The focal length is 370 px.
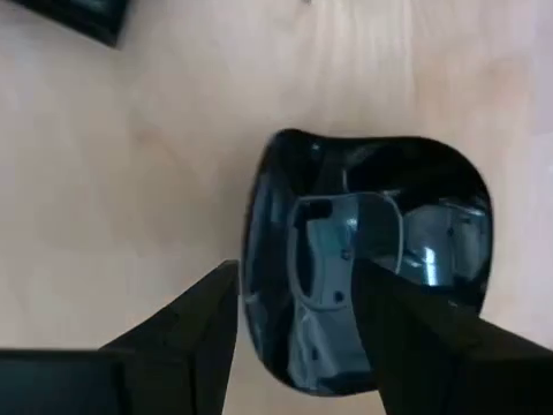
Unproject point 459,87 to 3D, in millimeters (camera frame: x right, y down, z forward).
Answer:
(67, -44, 141)

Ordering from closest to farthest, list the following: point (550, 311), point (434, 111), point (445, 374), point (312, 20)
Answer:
point (445, 374) < point (312, 20) < point (434, 111) < point (550, 311)

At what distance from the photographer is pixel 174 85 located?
11.4 centimetres

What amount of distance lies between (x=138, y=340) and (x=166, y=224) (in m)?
0.070

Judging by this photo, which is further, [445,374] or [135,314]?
[135,314]

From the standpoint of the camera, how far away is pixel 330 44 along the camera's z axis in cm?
12.4

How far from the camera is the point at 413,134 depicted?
142 millimetres

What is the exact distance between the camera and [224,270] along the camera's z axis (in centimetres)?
9.6

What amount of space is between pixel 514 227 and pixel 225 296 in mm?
146

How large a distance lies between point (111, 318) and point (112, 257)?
2.4 centimetres

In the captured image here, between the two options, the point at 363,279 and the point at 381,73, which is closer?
the point at 363,279

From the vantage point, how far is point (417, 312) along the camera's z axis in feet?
0.239

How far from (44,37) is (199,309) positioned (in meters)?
0.089

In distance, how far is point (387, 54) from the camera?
5.13 inches

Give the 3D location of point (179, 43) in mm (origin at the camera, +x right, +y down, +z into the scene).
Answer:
(-29, -49, 111)

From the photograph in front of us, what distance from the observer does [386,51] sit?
0.130 metres

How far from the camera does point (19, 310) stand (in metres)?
0.120
